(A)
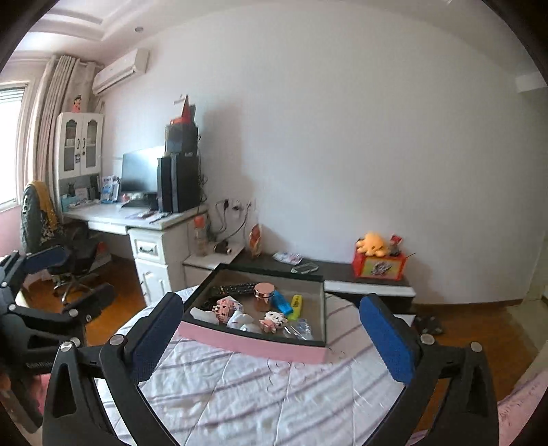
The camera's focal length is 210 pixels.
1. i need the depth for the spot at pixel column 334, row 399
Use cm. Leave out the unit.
23.9
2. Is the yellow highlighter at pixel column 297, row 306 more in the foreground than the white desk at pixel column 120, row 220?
yes
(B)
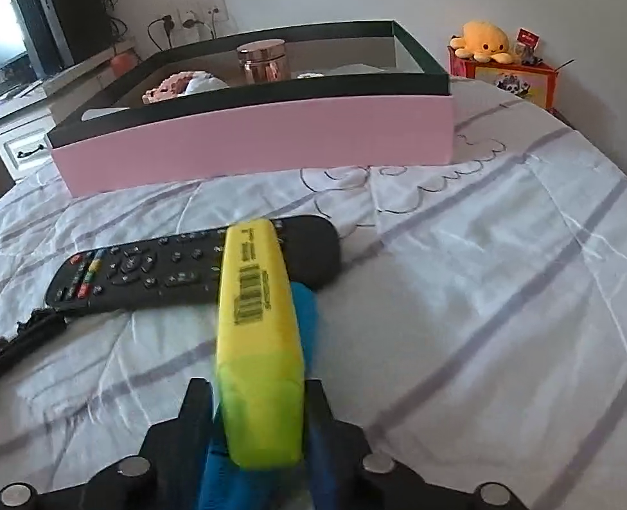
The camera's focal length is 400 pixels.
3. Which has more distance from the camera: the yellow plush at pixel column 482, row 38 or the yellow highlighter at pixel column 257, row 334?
yellow plush
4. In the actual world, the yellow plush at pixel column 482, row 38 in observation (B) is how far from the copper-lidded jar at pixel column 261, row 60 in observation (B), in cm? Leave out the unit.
95.0
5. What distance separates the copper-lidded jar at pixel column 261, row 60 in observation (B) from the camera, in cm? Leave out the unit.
32.1
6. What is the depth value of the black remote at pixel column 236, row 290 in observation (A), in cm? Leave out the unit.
48.9
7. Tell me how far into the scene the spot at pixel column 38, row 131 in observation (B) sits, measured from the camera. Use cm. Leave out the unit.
86.3
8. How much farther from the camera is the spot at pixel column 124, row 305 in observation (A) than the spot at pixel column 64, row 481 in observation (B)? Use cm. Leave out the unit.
123.2
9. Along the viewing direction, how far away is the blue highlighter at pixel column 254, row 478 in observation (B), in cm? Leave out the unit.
9.4
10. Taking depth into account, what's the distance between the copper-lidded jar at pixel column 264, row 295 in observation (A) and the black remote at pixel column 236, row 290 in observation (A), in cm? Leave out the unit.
8.4
